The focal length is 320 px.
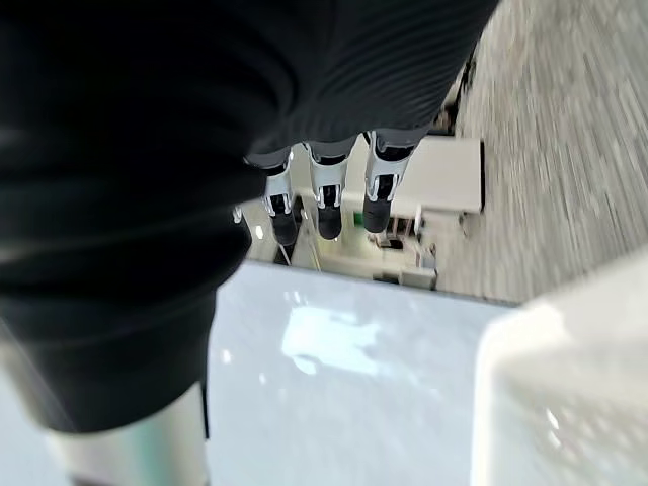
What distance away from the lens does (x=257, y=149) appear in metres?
0.077

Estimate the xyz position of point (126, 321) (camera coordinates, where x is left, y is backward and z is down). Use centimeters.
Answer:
(2.9, -5.2, 1.0)

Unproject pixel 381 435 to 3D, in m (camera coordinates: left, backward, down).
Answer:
(-0.109, -0.480, 0.266)

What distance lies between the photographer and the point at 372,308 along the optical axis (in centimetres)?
56.0

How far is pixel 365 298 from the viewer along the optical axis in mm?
569

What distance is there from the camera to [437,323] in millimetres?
531

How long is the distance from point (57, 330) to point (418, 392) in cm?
53.0

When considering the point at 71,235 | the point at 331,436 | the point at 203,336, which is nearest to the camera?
the point at 71,235

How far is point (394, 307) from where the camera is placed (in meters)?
0.554

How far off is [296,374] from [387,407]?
15.3 cm

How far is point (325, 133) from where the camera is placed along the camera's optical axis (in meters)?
0.089

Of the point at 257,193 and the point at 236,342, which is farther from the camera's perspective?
the point at 236,342

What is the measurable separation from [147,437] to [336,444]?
49.6cm

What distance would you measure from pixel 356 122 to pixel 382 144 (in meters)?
0.027

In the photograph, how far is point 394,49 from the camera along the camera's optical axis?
64mm

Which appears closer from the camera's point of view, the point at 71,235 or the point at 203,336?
the point at 71,235

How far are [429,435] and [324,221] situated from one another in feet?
1.441

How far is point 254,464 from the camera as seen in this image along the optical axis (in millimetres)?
491

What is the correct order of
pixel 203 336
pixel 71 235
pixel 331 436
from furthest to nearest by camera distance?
pixel 331 436 > pixel 203 336 > pixel 71 235

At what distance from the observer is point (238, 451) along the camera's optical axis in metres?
0.501

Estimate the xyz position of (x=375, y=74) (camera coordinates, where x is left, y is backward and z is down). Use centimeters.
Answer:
(-1.4, -7.0, -4.0)

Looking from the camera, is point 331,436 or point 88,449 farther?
point 331,436
